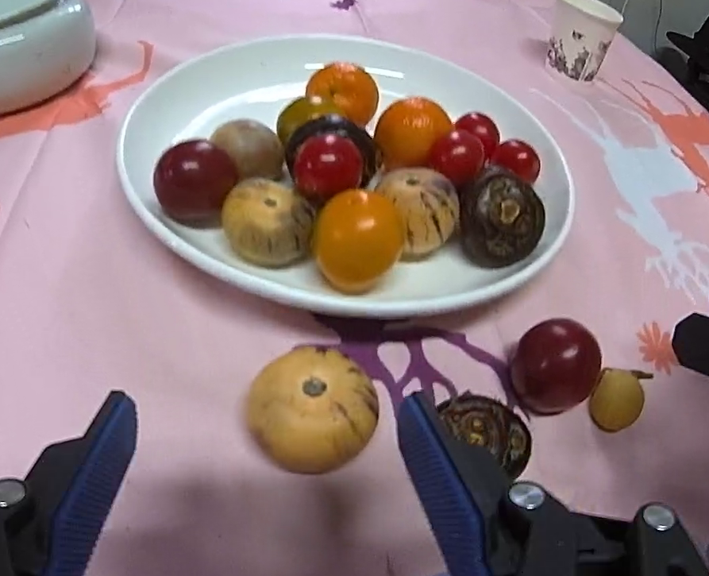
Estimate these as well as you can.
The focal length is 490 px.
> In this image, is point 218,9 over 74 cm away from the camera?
no
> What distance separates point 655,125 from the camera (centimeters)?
38.6 cm
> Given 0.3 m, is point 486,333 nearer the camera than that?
yes
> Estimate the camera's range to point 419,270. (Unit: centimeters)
23.2 cm
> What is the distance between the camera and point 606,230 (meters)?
0.287 m
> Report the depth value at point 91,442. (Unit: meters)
0.087 m
